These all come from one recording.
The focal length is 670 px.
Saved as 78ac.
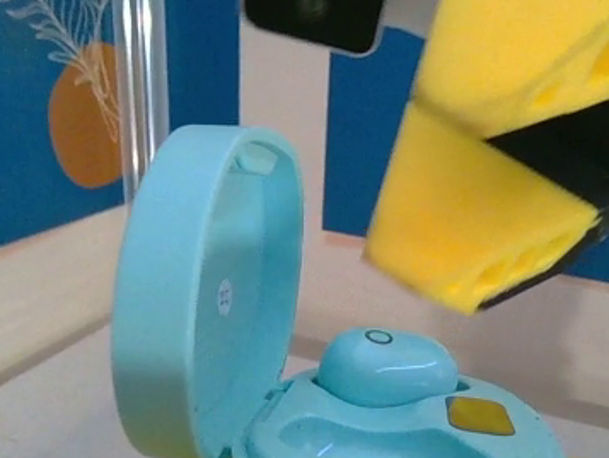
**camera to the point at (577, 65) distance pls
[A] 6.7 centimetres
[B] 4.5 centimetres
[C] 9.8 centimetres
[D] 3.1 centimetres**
C

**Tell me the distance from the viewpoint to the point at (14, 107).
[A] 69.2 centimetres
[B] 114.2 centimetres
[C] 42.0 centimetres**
A

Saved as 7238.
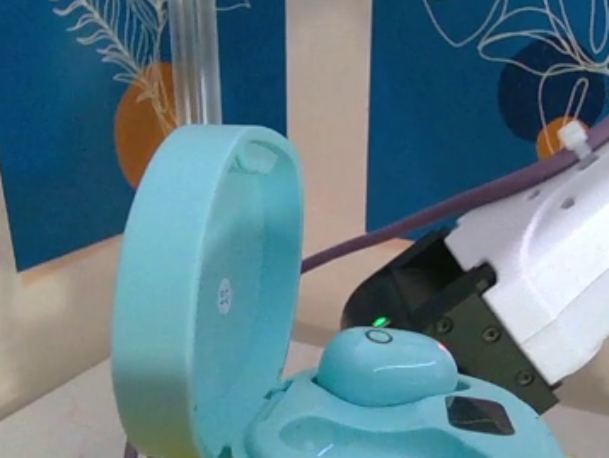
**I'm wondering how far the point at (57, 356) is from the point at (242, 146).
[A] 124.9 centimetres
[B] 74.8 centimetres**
B

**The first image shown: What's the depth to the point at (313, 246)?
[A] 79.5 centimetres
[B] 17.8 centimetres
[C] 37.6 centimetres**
A

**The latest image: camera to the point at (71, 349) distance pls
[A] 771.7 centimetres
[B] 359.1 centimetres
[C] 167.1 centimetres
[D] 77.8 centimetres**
D

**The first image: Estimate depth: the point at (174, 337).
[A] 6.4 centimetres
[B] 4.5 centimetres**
A

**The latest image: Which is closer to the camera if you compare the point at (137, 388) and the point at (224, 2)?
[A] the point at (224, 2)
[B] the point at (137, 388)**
B

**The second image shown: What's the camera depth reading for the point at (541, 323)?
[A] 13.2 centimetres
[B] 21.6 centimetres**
B

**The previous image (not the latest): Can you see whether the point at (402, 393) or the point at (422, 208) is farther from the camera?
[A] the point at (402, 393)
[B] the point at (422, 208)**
B

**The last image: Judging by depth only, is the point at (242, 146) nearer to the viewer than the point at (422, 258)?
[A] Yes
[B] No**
A

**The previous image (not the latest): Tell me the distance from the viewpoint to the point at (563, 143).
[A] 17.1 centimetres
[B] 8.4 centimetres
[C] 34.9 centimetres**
A

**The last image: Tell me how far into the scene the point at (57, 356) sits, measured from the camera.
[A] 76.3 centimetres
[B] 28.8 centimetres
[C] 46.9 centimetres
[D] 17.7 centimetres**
A

